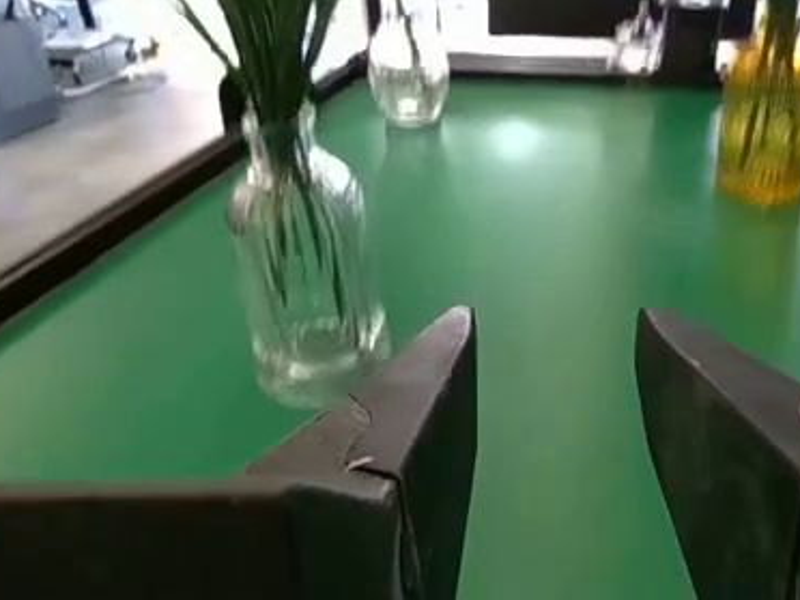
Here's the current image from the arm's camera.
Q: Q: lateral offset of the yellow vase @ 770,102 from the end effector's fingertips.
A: The left/right displacement of the yellow vase @ 770,102 relative to the tool tip is 0.170 m to the right.
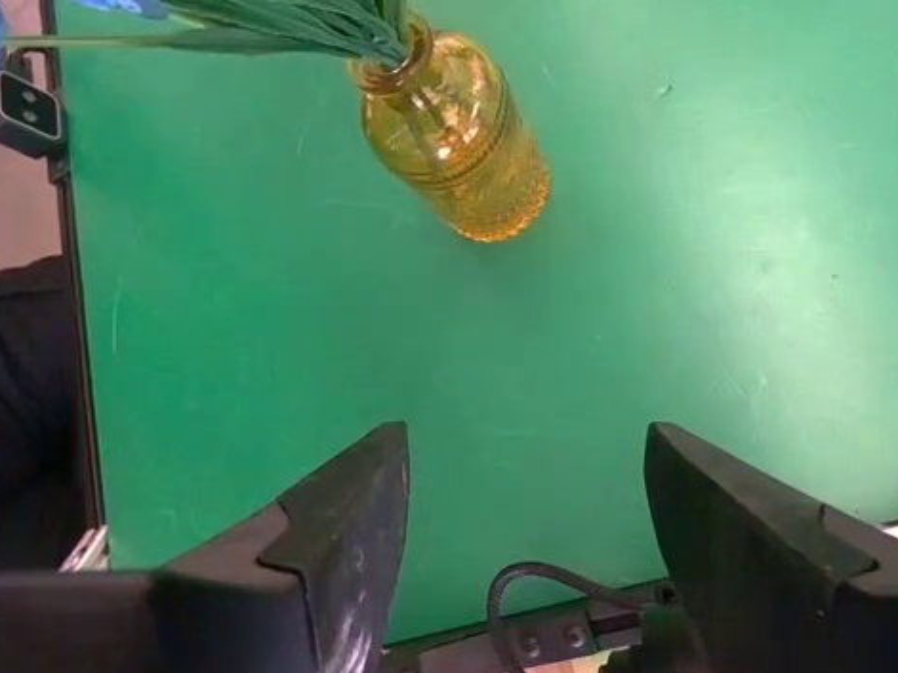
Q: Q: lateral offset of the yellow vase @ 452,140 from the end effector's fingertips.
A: The left/right displacement of the yellow vase @ 452,140 relative to the tool tip is 0.018 m to the left.
